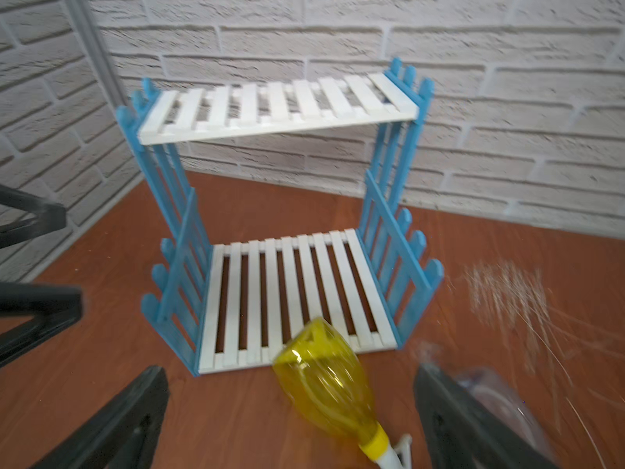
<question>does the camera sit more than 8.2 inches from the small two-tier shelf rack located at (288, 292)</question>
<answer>Yes.</answer>
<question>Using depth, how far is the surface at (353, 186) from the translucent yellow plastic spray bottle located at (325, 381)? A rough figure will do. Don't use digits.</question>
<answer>Eighteen inches.</answer>
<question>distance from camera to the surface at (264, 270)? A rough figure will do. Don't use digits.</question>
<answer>Nineteen inches.</answer>
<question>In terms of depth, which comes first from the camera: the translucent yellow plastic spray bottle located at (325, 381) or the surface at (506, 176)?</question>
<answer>The translucent yellow plastic spray bottle located at (325, 381).</answer>
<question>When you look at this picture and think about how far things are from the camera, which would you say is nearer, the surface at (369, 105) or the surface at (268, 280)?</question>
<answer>The surface at (369, 105).</answer>
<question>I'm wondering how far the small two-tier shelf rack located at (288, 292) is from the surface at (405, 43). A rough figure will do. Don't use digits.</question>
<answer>Seventeen inches.</answer>
